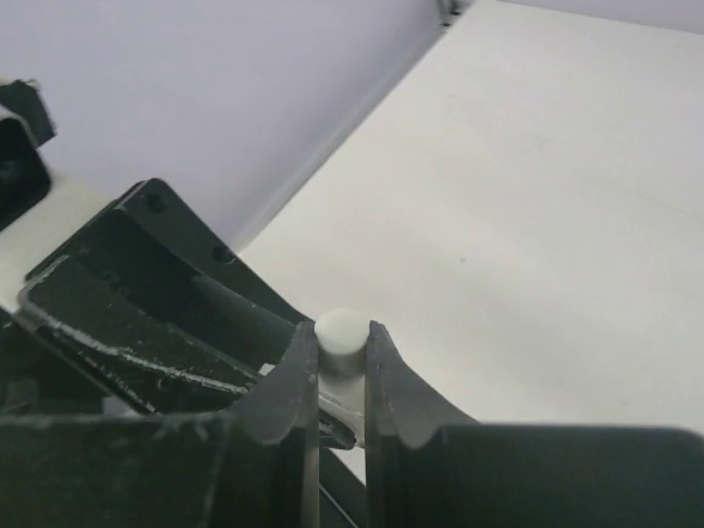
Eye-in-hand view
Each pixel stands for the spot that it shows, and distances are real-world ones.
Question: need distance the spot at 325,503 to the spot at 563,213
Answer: 16.8 inches

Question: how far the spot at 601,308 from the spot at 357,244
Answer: About 12.1 inches.

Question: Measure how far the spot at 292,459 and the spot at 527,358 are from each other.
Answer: Estimated: 18.7 inches.

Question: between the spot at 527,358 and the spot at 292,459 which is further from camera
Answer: The spot at 527,358 is deeper.

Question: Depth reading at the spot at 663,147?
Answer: About 21.6 inches.

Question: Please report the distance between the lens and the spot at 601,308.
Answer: Roughly 19.1 inches.

